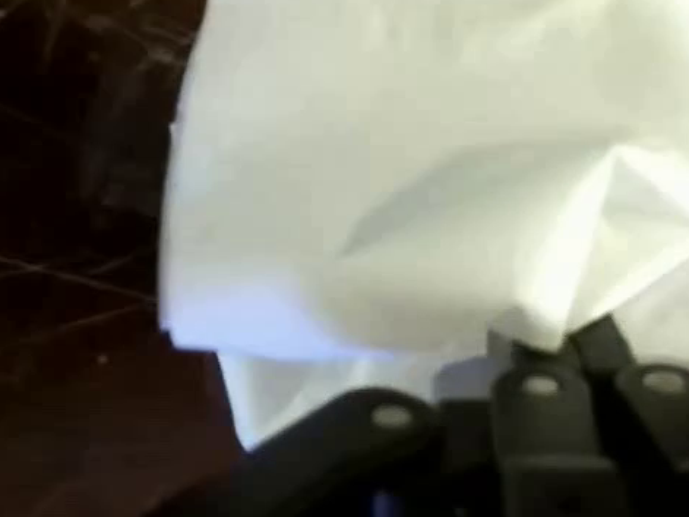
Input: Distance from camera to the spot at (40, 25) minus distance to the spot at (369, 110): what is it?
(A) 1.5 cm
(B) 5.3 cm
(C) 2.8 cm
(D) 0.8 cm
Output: (B) 5.3 cm
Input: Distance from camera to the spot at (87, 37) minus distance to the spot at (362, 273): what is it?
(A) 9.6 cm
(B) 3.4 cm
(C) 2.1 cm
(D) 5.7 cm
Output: (D) 5.7 cm
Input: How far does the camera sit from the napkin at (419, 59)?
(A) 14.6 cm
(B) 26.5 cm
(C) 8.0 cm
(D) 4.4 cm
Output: (A) 14.6 cm
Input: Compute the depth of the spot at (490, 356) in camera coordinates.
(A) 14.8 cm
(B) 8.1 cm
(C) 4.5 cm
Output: (A) 14.8 cm
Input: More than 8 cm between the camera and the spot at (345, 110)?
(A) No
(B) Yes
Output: (B) Yes
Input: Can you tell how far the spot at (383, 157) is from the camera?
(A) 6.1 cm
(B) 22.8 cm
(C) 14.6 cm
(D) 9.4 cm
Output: (C) 14.6 cm
